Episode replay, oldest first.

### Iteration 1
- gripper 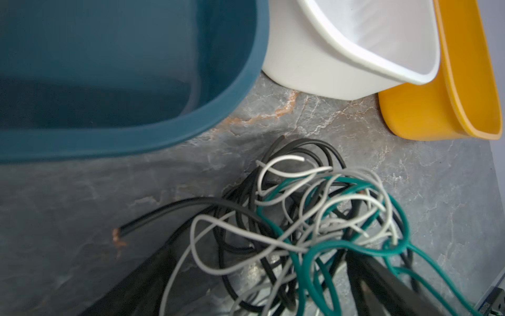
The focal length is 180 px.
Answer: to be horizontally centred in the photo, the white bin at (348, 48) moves left.
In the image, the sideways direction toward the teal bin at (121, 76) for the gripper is left.
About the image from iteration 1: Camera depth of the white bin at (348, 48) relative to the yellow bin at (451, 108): closer.

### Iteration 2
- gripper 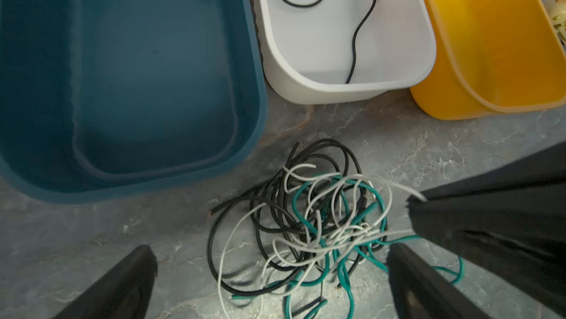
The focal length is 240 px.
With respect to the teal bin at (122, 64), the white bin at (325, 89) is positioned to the right in the frame.
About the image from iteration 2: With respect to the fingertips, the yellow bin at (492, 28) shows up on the right side of the frame.
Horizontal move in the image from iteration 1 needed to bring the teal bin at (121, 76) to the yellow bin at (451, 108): right.
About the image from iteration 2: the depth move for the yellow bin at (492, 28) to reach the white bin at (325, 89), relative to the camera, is closer
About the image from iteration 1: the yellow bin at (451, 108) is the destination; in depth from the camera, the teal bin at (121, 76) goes farther
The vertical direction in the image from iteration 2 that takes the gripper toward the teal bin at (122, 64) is up.
